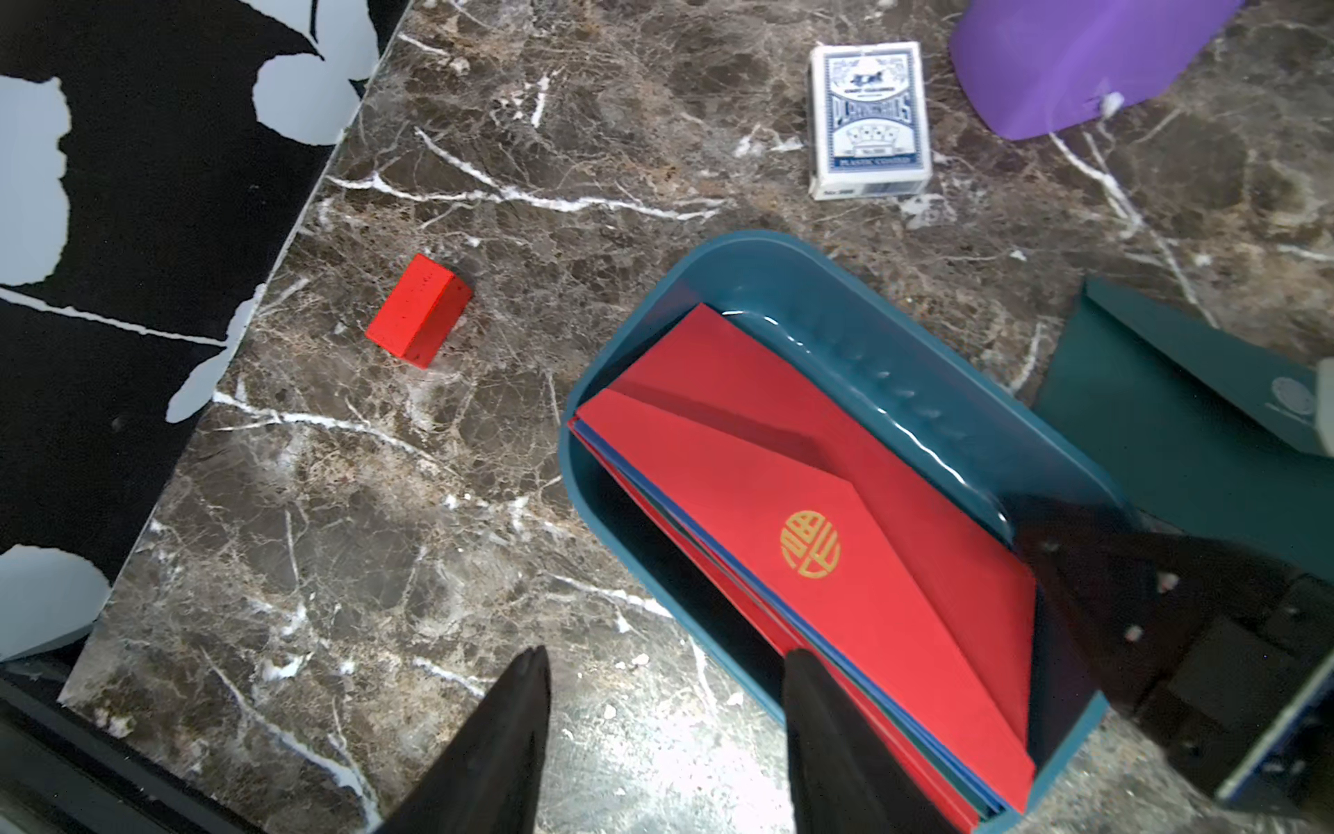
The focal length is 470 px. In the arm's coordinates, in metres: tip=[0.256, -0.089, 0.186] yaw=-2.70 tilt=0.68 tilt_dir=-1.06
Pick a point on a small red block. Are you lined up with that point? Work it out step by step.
Small red block: at (419, 314)
Going straight down, the gripper lands at: (673, 568)
Gap right in the picture ≈ -0.150 m
Gap up in the picture ≈ 0.139 m
Picture right, in the arm's axes = (cos(yaw), sin(yaw)) = (cos(-2.70), sin(-2.70)) = (-0.904, -0.427)
Picture up, in the arm's axes = (-sin(yaw), cos(yaw)) = (0.427, -0.904)
Move = gap right × picture right + gap up × picture up = -0.150 × (-0.904, -0.427) + 0.139 × (0.427, -0.904) = (0.195, -0.062) m
Target = tip + move = (0.256, -0.089) + (0.195, -0.062) = (0.451, -0.151) m
Length of the move = √(0.195² + (-0.062)²) = 0.205 m
Lined up (within 0.02 m)? 0.205 ≥ 0.02, so no
